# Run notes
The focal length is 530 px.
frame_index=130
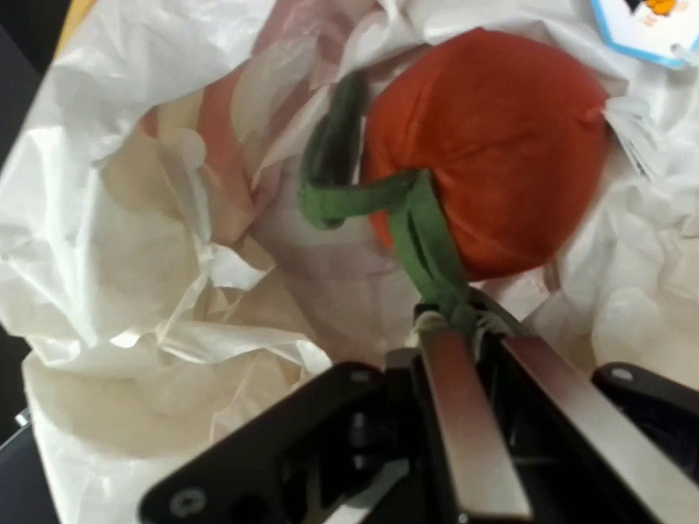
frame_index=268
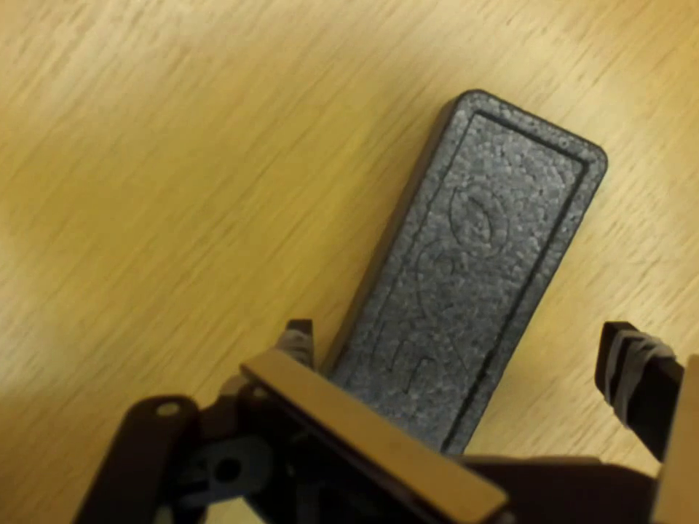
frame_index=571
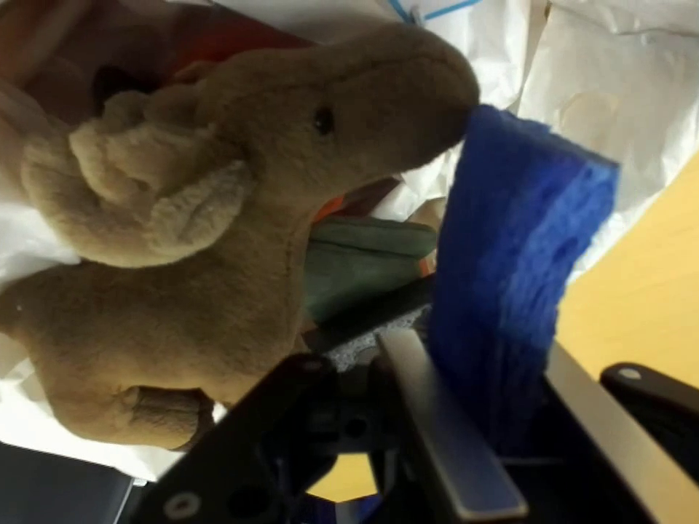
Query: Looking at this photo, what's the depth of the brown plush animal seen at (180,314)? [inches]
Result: 6
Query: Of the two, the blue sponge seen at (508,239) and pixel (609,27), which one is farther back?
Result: pixel (609,27)
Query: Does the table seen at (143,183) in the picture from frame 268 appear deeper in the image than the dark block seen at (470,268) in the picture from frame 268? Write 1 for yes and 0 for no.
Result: 1
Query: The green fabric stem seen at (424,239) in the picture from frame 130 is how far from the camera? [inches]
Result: 6
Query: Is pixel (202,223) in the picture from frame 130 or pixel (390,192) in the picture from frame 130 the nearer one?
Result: pixel (390,192) in the picture from frame 130
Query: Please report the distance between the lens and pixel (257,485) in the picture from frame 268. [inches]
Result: 5
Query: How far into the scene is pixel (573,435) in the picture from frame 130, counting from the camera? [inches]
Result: 4
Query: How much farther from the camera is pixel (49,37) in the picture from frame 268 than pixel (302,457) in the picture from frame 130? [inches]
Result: 3
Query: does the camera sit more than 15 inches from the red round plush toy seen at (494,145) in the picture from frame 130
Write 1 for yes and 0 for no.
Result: 0
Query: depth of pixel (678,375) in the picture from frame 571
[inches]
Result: 22
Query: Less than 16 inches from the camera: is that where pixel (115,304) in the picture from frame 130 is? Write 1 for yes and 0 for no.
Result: 1
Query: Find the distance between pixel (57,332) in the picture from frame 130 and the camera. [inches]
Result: 9
